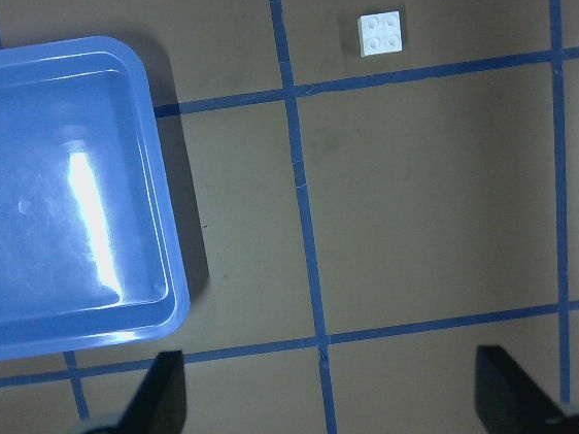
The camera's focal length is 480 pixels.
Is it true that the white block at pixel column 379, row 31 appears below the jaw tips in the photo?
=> No
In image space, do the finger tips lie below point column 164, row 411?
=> No
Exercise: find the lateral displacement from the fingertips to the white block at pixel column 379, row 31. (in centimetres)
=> Right: 5.9 cm
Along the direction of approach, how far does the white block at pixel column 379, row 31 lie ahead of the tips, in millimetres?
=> 252 mm
